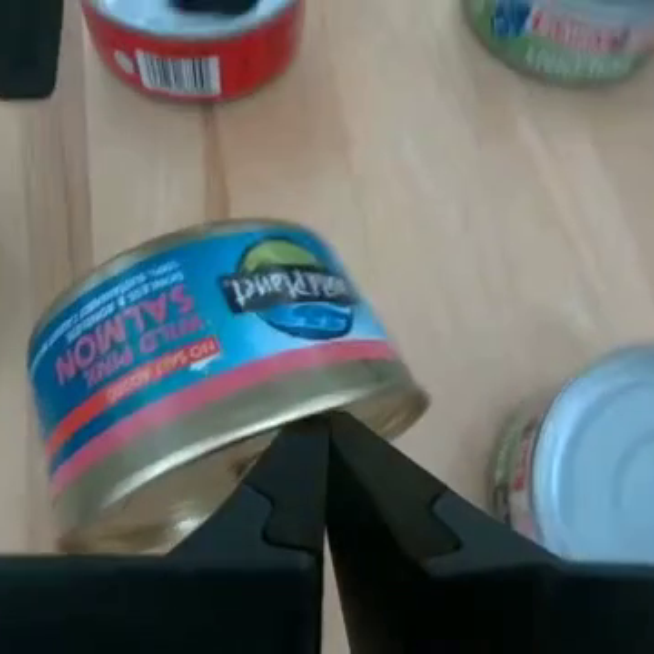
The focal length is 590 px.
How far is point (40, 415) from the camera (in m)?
0.114
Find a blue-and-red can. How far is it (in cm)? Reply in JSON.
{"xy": [217, 338], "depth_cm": 10.1}
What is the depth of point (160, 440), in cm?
9.5
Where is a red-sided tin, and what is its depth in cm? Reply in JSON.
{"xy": [184, 55], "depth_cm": 19.5}
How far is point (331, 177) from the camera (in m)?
0.211
